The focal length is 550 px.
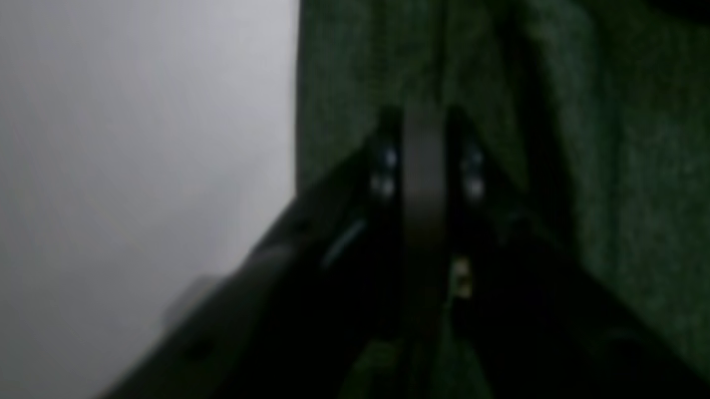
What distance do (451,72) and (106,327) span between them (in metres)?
0.104

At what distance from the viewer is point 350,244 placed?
88 mm

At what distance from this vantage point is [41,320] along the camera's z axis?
0.469ft

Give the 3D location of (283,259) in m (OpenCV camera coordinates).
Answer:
(-0.010, 0.008, 0.081)

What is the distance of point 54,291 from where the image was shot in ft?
0.466

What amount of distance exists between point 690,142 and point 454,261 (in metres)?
0.083

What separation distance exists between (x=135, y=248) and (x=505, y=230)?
3.64 inches

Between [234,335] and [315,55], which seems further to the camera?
[315,55]

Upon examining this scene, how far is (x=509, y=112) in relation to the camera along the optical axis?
5.18 inches

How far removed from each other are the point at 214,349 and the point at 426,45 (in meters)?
0.095

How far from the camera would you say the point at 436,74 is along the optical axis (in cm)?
13.4

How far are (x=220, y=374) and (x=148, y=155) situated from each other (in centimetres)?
8.8

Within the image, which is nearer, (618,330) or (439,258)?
(618,330)

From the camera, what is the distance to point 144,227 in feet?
0.449

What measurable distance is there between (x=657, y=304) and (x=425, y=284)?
0.235ft

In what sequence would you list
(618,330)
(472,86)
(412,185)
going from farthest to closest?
(472,86) > (412,185) > (618,330)

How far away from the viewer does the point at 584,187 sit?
4.93 inches

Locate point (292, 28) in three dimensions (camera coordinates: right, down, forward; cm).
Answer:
(-1.5, -4.2, 13.3)

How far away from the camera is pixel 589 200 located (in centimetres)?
12.5

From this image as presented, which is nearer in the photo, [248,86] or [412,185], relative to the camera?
[412,185]

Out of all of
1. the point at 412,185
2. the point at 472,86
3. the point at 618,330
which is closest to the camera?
the point at 618,330

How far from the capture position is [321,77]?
0.135 m

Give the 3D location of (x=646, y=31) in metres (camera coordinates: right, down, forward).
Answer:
(0.080, -0.046, 0.139)
